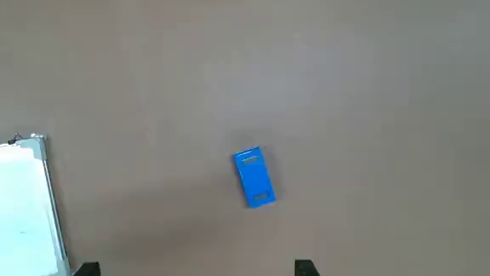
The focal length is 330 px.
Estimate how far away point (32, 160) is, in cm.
65.2
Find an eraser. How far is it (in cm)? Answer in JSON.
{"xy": [253, 177], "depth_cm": 62.2}
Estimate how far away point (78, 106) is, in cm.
65.1
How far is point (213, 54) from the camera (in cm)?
64.1
